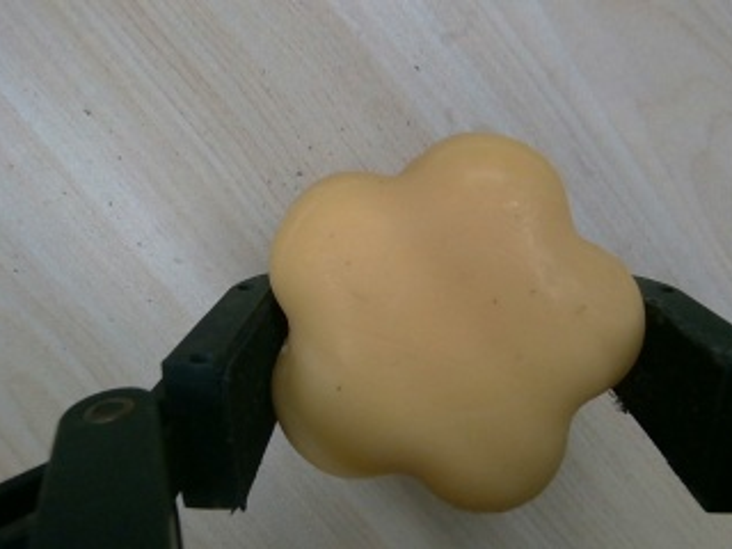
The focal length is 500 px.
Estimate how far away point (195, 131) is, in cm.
13.0
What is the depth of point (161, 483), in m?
0.052
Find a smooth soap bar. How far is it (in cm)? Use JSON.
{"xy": [463, 312], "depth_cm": 7.4}
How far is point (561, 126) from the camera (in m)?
0.138
